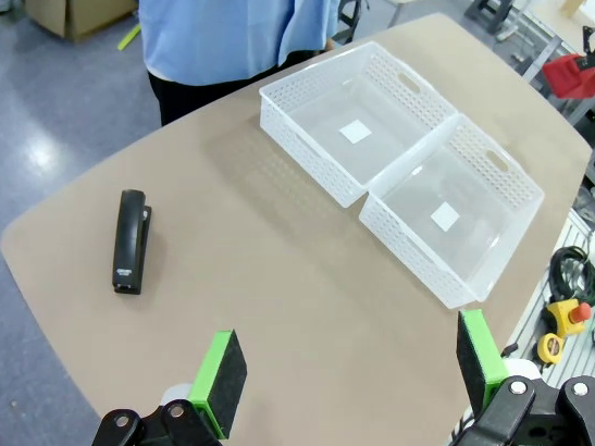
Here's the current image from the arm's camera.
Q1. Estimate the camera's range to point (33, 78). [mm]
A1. It's about 1655 millimetres away.

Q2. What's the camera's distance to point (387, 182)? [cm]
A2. It's about 56.4 centimetres away.

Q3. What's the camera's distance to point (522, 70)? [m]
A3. Around 2.508 metres.

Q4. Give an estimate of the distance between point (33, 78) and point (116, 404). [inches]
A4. Looks like 78.4 inches.

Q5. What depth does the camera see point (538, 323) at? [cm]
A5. Estimated at 71.9 centimetres.

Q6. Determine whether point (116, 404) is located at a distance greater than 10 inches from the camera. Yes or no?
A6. yes

